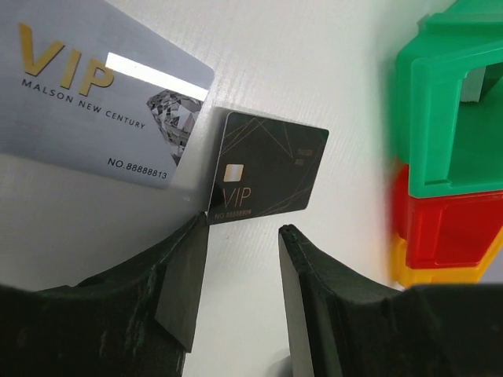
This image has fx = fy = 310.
Is the sign of range_to(the black card at 269,159) minus range_to(the grey card at 102,98) positive or negative?

Positive.

If objects are stored in an array ordered by image column, with index 0 at the left, which gets the last index: the grey card at 102,98 or the black card at 269,159?

The black card.

If tape were laid horizontally from the left edge of the picture, which would it reach using less tape, the grey card at 102,98 or the black card at 269,159?

The grey card.

Scanning this photo from top to bottom, which do you reach first, the grey card at 102,98 or the black card at 269,159?

The grey card.

